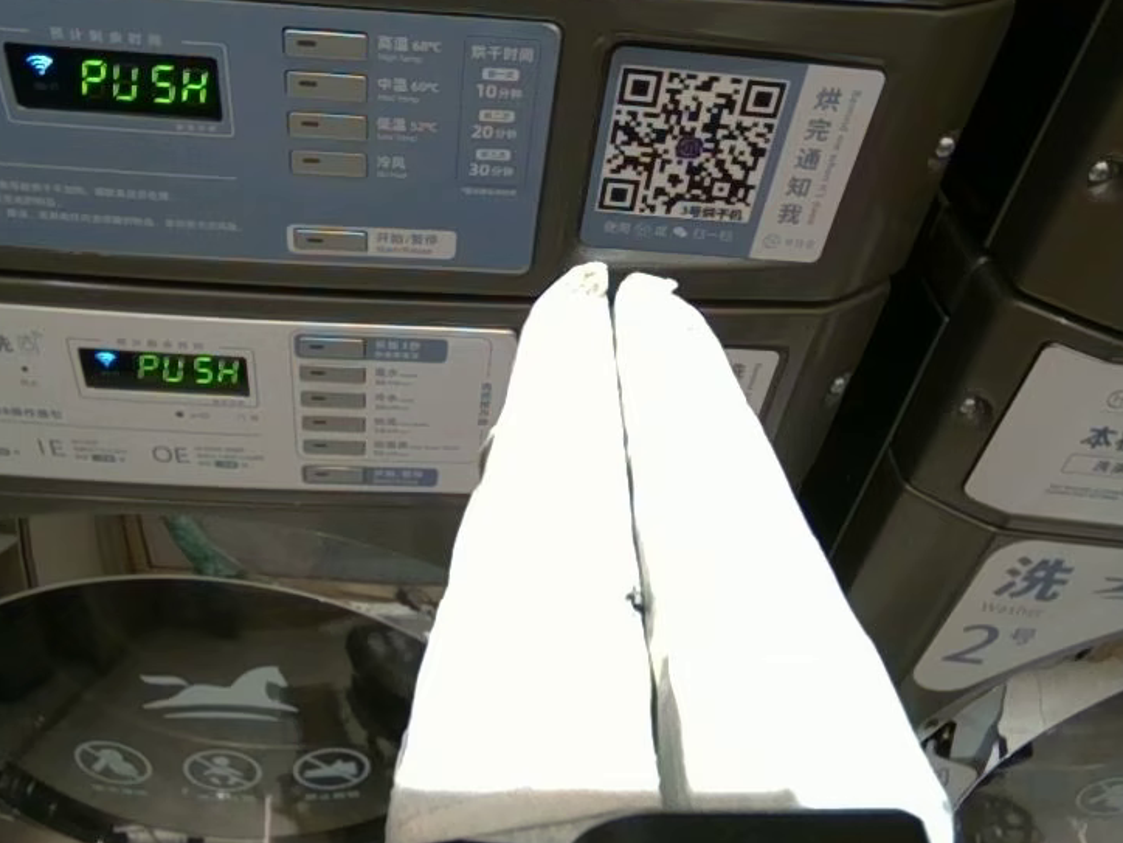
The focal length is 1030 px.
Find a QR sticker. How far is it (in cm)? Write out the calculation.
Location: (692, 132)
Endpoints: (609, 136), (770, 153)
Span in pixels = √((770 − 609)² + (153 − 136)²) = 162 px
True span ≈ 6.2 cm
Distance = focal length × true span ÷ span in pixels = 1030 × 6.2 ÷ 162 = 39.4 cm
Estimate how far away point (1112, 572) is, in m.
0.560
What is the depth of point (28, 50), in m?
0.337
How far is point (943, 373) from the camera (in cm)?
52.2
